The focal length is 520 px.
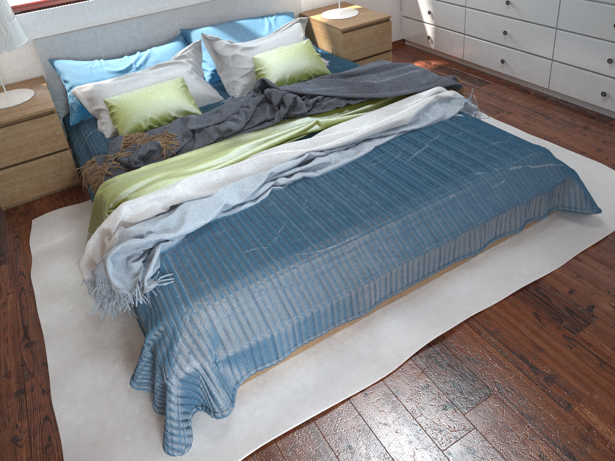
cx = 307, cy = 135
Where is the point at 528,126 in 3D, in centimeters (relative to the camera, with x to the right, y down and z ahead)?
(135, -6, 321)

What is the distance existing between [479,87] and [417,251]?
2093 millimetres

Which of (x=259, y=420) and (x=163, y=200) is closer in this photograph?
(x=259, y=420)

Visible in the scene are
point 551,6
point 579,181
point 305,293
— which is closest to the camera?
point 305,293

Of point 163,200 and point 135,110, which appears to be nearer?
point 163,200

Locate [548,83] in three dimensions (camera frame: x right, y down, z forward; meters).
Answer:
(1.61, -0.35, 3.49)

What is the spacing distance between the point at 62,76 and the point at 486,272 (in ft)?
8.60

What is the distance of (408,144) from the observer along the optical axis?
2552mm

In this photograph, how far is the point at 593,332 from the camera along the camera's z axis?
6.11 feet

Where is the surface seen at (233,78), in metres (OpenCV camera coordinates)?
(-0.46, -0.36, 3.29)

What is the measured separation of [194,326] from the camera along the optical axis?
171cm

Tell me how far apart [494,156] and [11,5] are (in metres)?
2.95

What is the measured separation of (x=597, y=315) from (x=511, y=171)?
65 centimetres

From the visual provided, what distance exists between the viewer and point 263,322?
5.75 ft

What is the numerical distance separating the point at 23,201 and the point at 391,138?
2.09 m

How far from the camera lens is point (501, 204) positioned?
86.6 inches

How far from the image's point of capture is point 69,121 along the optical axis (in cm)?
314

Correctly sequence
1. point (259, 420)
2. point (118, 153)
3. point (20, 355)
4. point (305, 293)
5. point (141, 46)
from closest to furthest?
point (259, 420)
point (305, 293)
point (20, 355)
point (118, 153)
point (141, 46)

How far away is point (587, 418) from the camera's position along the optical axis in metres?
1.60

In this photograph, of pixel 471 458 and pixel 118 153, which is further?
pixel 118 153

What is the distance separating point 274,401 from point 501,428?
71 cm

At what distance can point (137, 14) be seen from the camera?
3.49 metres

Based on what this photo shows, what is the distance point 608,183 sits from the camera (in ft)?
8.52
